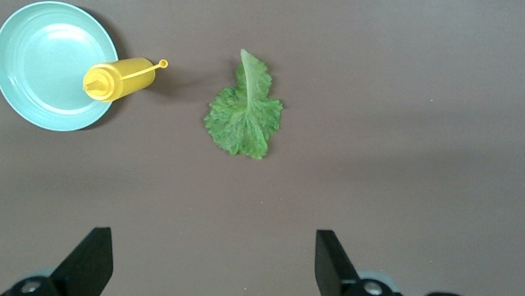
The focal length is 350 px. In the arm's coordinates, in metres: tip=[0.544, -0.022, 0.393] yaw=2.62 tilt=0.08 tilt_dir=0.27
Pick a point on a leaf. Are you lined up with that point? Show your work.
Leaf: pixel (242, 119)
Spot straight below the gripper: (244, 107)
Error right in the picture ≈ -0.004 m
Error up in the picture ≈ -0.019 m
Picture right, in the arm's axes = (cos(yaw), sin(yaw)) = (cos(2.62), sin(2.62)) = (-0.867, 0.498)
Picture up, in the arm's axes = (-sin(yaw), cos(yaw)) = (-0.498, -0.867)
Move = error right × picture right + error up × picture up = -0.004 × (-0.867, 0.498) + (-0.019) × (-0.498, -0.867) = (0.013, 0.014) m
Target = tip + move = (0.544, -0.022) + (0.013, 0.014) = (0.557, -0.008) m
Distance to move = √(0.013² + 0.014²) = 0.019 m
Lined up (within 0.02 m)? 0.019 < 0.02, so yes
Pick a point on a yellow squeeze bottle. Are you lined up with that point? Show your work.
Yellow squeeze bottle: pixel (113, 80)
Spot straight below the gripper: (244, 107)
Error right in the picture ≈ -0.148 m
Error up in the picture ≈ 0.055 m
Picture right, in the arm's axes = (cos(yaw), sin(yaw)) = (cos(2.62), sin(2.62)) = (-0.867, 0.498)
Picture up, in the arm's axes = (-sin(yaw), cos(yaw)) = (-0.498, -0.867)
Move = error right × picture right + error up × picture up = -0.148 × (-0.867, 0.498) + 0.055 × (-0.498, -0.867) = (0.101, -0.121) m
Target = tip + move = (0.544, -0.022) + (0.101, -0.121) = (0.645, -0.143) m
Distance to move = √(0.101² + (-0.121)²) = 0.158 m
Lined up (within 0.02 m)? 0.158 ≥ 0.02, so no
